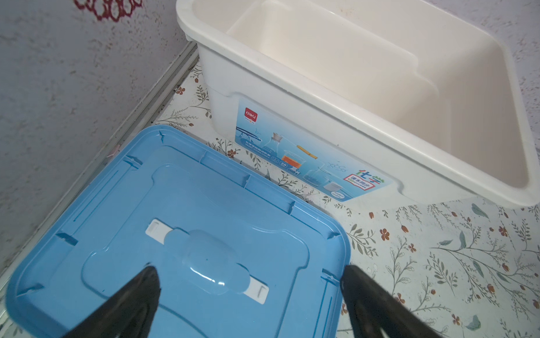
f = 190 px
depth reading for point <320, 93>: 15 centimetres.
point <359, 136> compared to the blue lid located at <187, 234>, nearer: Point <359, 136>.
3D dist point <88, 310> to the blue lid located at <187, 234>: 12 centimetres.
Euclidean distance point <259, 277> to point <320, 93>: 21 centimetres.
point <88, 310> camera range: 19 centimetres.
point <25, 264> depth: 18 centimetres.
